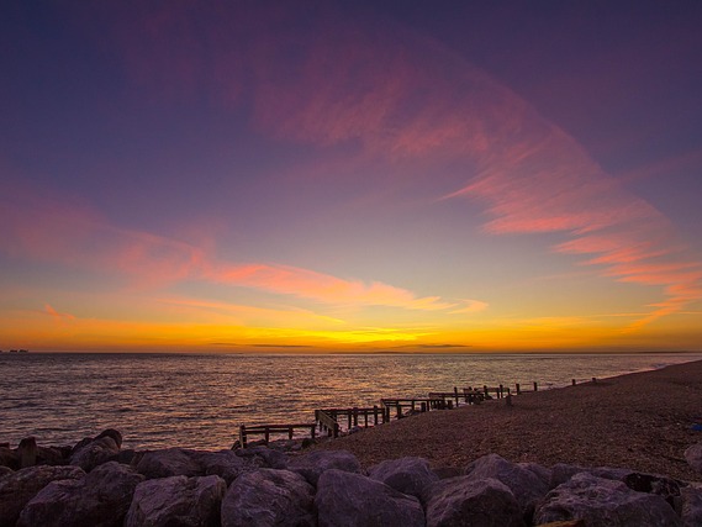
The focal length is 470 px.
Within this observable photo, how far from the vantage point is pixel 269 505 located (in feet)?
21.5

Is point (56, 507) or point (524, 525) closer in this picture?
point (524, 525)

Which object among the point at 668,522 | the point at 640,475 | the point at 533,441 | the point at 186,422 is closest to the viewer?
the point at 668,522

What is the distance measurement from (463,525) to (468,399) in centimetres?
3943

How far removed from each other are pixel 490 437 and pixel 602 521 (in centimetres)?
1554

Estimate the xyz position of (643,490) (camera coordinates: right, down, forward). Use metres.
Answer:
(3.99, 3.11, 6.53)

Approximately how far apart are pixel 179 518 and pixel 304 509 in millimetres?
1779

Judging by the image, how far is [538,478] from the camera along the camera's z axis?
24.4 ft

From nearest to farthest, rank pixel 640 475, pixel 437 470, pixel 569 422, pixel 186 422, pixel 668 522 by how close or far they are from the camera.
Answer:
1. pixel 668 522
2. pixel 640 475
3. pixel 437 470
4. pixel 569 422
5. pixel 186 422

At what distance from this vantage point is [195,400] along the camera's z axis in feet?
166

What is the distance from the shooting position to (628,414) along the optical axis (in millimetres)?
23024

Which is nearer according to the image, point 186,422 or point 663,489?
point 663,489

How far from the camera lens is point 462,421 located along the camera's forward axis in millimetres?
26764

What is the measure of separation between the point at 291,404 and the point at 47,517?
4273 centimetres

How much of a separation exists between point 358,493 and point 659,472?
35.7 feet

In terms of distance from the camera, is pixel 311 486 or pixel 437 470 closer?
pixel 311 486

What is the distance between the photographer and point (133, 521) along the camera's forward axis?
6956mm

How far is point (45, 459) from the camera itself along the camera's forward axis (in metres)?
12.6

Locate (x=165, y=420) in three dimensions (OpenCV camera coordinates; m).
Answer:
(-14.49, 12.31, 35.97)

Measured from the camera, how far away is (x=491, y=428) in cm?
2251

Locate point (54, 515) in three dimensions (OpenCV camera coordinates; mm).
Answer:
(-4831, 4115, 7431)

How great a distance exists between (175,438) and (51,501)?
74.9 ft

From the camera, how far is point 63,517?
7417mm
